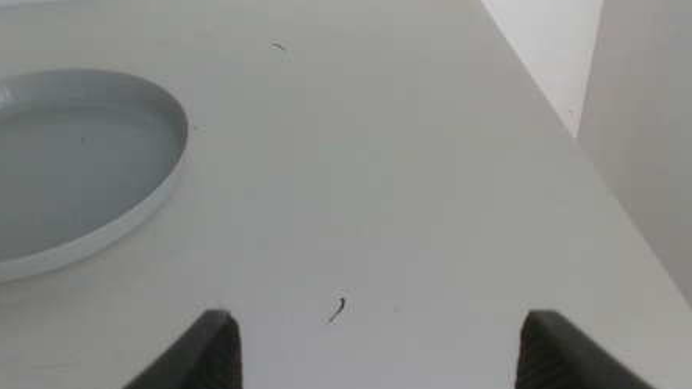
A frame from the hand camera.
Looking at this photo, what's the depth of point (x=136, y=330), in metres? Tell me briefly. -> The z-distance from the camera to point (x=136, y=330) is 0.323 metres.
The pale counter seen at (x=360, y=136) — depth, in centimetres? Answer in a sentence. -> The pale counter seen at (x=360, y=136) appears at a camera distance of 43.5 centimetres.
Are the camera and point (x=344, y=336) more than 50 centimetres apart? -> no
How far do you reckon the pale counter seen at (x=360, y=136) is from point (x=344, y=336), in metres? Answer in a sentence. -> In the real scene, the pale counter seen at (x=360, y=136) and point (x=344, y=336) are separated by 0.155 metres, point to point.
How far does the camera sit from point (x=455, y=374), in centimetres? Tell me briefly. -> The camera is separated from point (x=455, y=374) by 30.0 centimetres.
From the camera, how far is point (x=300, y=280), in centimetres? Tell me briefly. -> The depth of point (x=300, y=280) is 34.4 centimetres.
